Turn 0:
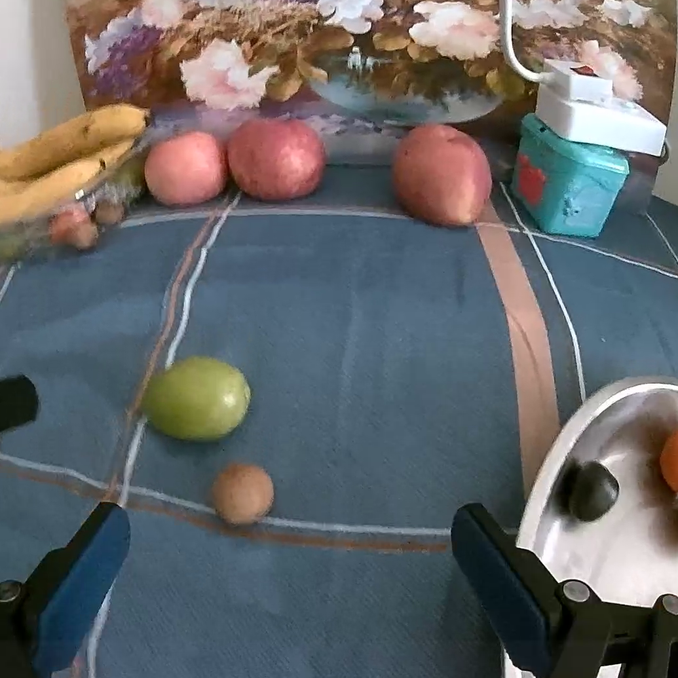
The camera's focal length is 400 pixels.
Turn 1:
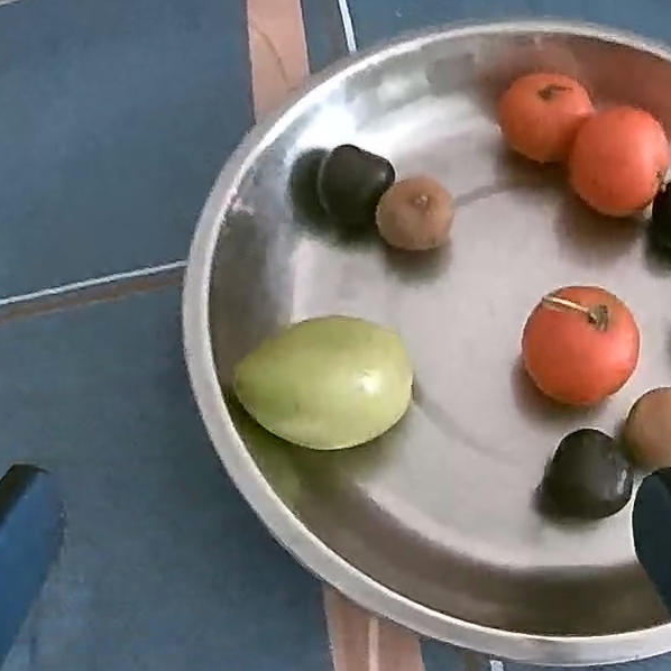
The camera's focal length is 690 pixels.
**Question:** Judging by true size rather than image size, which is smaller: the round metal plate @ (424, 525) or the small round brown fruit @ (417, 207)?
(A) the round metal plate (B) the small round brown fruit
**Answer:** B

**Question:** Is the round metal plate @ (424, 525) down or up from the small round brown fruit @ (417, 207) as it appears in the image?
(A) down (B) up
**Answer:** A

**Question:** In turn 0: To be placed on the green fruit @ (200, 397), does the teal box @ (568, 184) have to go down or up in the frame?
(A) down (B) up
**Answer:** A

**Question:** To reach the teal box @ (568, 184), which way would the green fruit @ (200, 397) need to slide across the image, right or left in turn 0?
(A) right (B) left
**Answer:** A

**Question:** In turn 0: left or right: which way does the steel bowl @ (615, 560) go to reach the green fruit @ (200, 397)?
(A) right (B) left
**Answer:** B

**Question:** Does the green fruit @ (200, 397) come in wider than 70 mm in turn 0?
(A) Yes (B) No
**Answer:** B

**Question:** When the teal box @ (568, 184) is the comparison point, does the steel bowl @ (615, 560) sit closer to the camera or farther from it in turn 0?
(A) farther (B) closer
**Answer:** B

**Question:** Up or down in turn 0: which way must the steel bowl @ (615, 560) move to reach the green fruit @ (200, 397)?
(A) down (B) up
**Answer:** B

